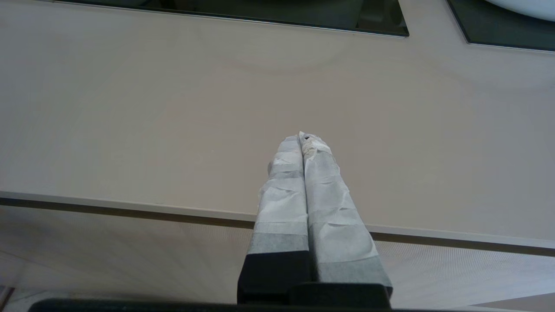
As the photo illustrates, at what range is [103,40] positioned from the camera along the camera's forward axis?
0.330 m

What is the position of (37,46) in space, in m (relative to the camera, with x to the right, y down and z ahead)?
(-0.278, -0.127, 0.318)

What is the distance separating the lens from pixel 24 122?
258mm

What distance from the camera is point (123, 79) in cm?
29.5

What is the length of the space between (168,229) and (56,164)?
11.2 centimetres

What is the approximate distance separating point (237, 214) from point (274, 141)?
7.8 cm

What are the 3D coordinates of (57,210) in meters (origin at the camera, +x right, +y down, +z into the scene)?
(-0.176, 0.043, 0.219)

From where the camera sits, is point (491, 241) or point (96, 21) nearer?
point (491, 241)

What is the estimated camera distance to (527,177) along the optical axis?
0.256 m

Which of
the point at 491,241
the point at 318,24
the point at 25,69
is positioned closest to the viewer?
the point at 491,241

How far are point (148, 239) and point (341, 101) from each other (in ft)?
0.753

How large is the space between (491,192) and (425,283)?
0.110 metres

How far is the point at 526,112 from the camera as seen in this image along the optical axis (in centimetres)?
30.2

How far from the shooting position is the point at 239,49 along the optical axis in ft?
1.097

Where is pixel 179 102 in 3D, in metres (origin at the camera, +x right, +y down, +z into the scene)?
(-0.101, -0.056, 0.282)

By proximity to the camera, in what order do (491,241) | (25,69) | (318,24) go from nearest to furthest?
(491,241)
(25,69)
(318,24)

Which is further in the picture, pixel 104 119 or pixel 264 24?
pixel 264 24

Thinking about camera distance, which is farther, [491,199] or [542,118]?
[542,118]

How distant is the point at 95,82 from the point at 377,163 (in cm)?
29.8

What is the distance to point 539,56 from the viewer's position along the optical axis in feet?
1.180

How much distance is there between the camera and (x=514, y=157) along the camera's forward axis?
26.8cm

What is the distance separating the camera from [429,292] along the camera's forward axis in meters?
0.299

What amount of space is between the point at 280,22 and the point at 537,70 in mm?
329
